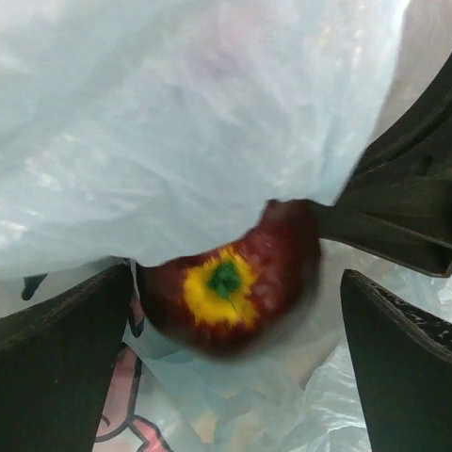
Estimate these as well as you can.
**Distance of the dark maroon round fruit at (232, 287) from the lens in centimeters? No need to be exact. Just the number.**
14

